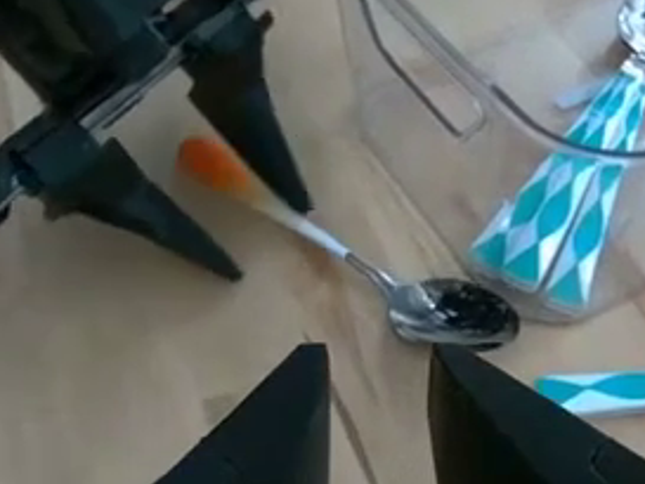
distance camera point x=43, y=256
31.8 cm.
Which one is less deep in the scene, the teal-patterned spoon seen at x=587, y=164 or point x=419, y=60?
It looks like the teal-patterned spoon seen at x=587, y=164 is nearer.
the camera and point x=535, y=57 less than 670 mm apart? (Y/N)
Y
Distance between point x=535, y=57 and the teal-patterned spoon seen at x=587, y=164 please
Roughly 9.0 cm.
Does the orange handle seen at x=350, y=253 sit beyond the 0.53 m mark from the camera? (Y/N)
N
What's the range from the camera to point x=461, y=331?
About 28.7 cm from the camera.
